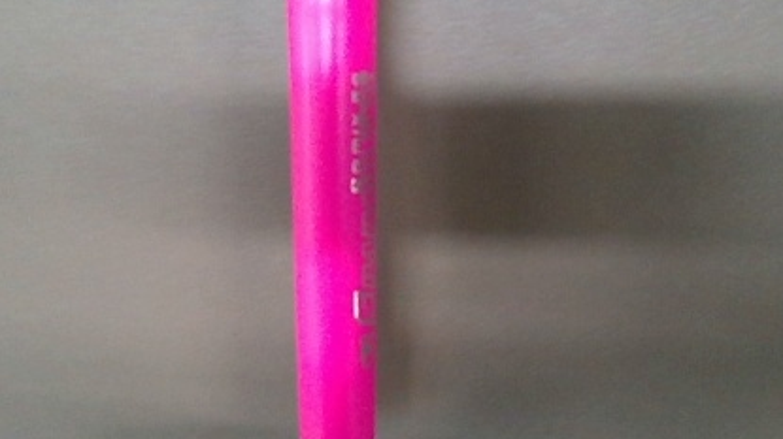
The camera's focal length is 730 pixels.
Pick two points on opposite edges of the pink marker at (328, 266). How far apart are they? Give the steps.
True span: about 1.5 cm
Opposite edges: (295, 266), (376, 266)
Apparent span = 376 - 295 = 81 px
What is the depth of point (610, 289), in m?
0.156
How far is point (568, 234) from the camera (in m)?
0.153
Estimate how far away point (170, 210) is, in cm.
16.2
